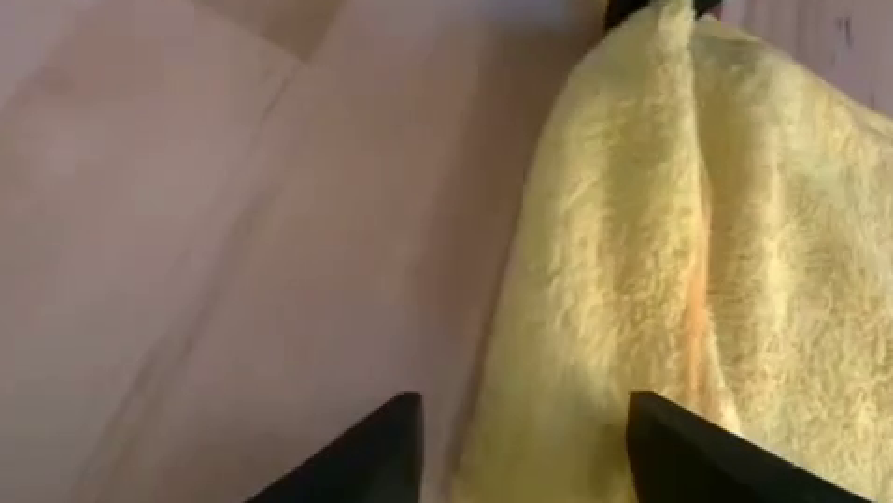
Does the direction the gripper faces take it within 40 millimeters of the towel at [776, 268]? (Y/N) N
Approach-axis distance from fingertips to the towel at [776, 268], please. Close to 32 millimeters.
